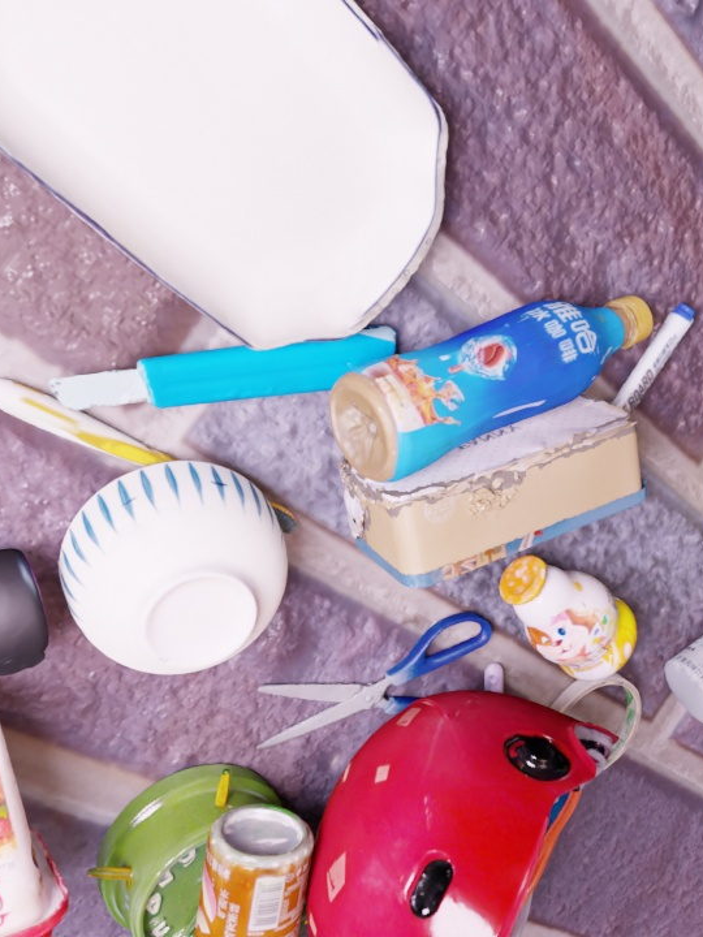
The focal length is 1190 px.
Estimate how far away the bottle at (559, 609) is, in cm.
79.8
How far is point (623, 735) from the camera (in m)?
0.885
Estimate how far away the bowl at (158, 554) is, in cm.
61.9
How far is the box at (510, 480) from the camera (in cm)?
70.8
